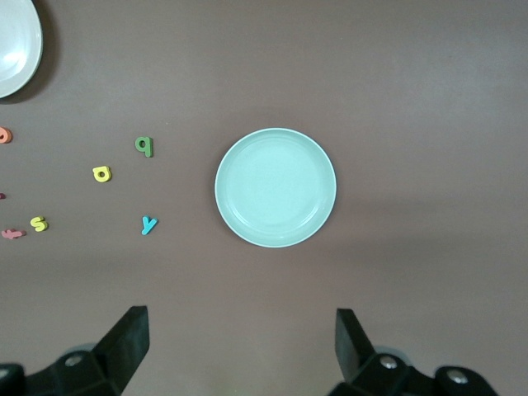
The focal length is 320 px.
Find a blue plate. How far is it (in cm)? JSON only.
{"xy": [275, 176], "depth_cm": 54.1}
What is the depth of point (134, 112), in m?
0.517
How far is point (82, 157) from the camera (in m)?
0.529
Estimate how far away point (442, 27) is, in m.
0.504
